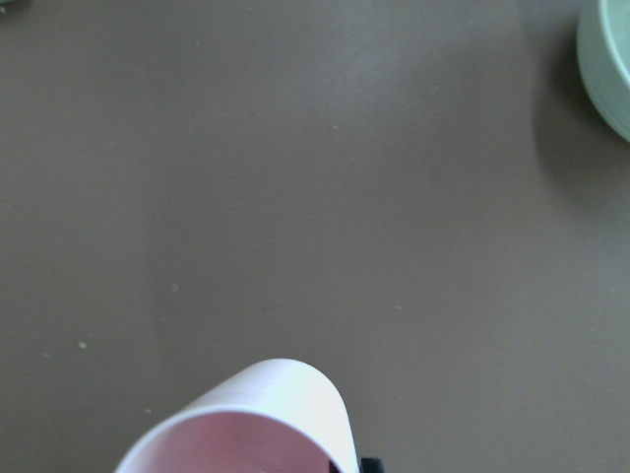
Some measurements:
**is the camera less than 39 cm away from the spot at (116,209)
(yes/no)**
Yes.

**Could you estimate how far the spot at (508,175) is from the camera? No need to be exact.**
24 cm, roughly.

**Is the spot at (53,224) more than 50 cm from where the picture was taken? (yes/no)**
No.

